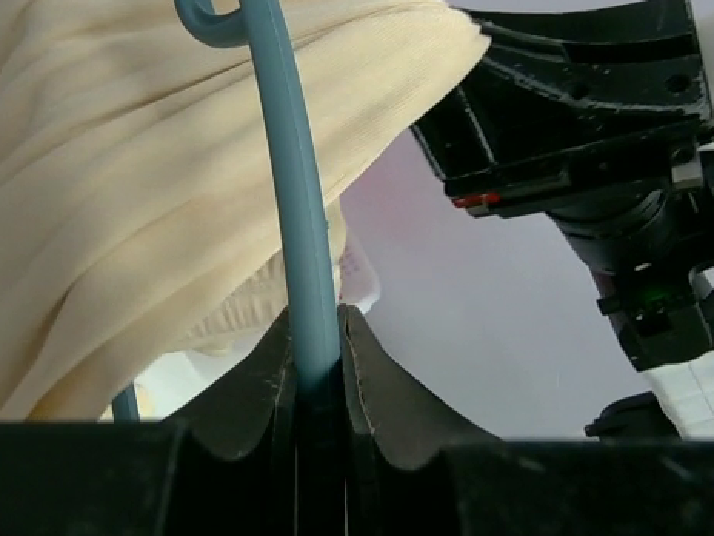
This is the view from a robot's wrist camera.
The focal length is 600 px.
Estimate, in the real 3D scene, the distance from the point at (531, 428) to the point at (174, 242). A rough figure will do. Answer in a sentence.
Going straight from the point at (531, 428) to the point at (174, 242) covers 83 cm.
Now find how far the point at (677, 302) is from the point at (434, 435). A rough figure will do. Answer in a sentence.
Taking depth into account, the point at (434, 435) and the point at (677, 302) are 30 cm apart.
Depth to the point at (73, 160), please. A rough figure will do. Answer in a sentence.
Relative to the camera, the point at (73, 160) sits at a depth of 16 cm.
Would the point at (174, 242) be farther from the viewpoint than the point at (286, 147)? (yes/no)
yes
